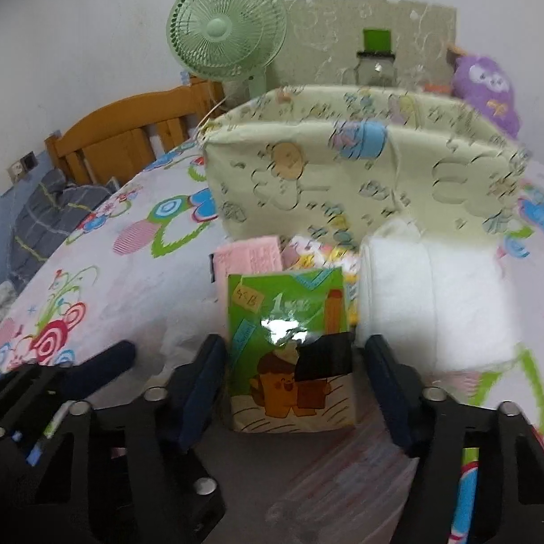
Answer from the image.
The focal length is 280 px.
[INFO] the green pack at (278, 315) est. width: 0.05 meters
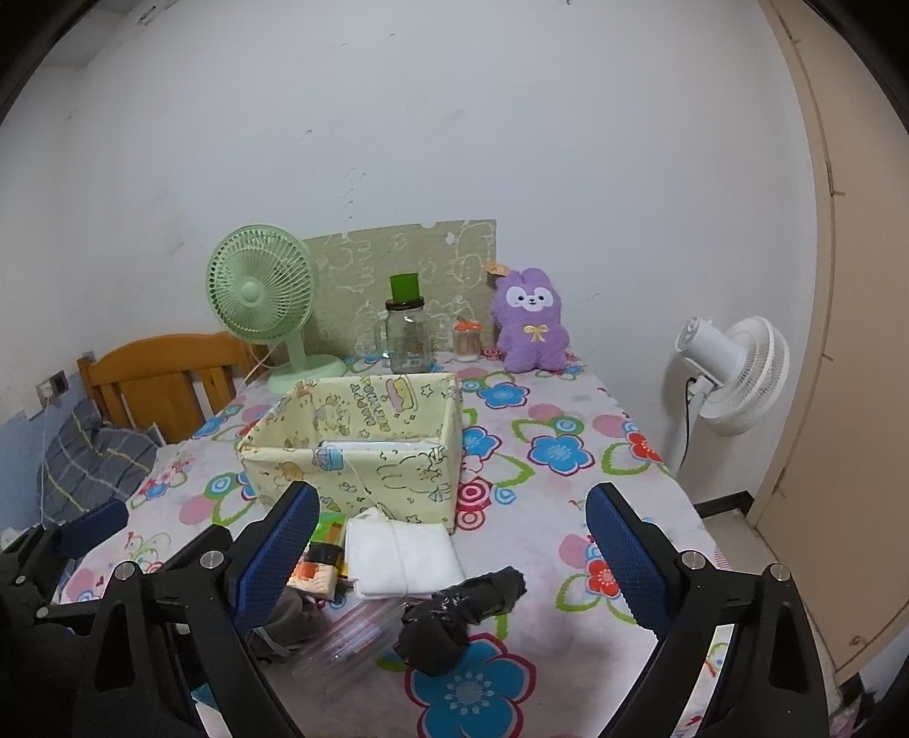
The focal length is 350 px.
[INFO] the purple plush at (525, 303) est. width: 0.11 meters
